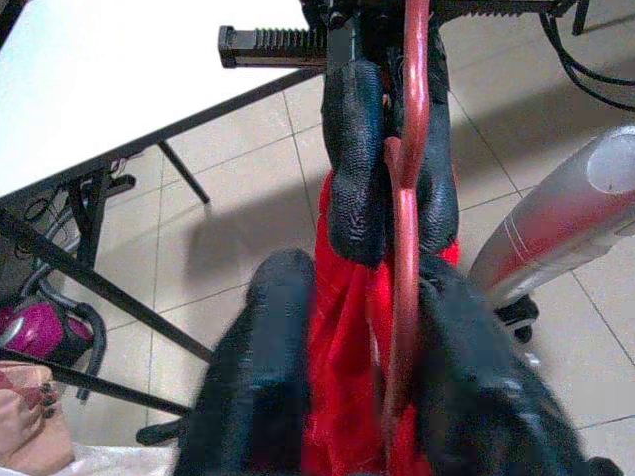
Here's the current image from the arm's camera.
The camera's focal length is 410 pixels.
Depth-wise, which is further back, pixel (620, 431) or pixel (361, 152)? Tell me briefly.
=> Farther: pixel (620, 431)
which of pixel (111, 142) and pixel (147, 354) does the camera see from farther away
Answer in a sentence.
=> Pixel (147, 354) is further away.
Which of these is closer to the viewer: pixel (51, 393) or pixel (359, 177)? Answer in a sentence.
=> That would be pixel (359, 177).
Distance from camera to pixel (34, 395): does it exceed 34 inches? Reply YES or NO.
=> NO
